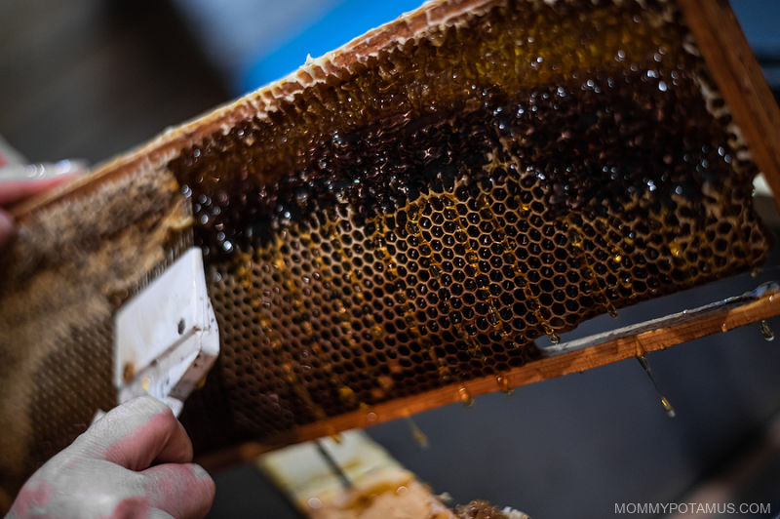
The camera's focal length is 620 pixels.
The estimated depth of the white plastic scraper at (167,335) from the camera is 27.0 cm.
